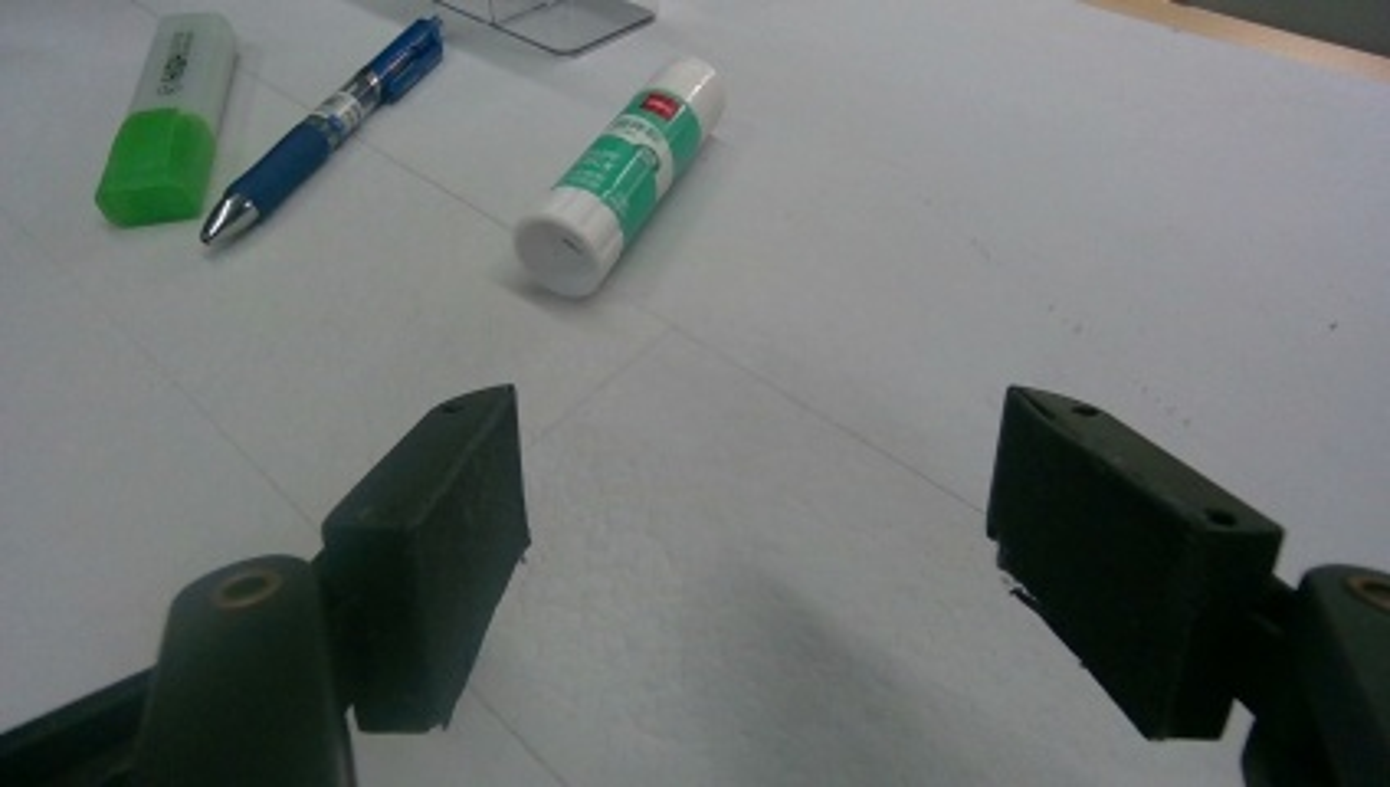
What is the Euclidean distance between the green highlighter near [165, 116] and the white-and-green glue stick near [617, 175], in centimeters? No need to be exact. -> 15 centimeters
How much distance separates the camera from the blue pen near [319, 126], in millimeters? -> 226 millimeters
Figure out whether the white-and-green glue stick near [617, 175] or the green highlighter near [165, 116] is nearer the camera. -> The white-and-green glue stick
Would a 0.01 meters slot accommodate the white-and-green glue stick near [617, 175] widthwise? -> No
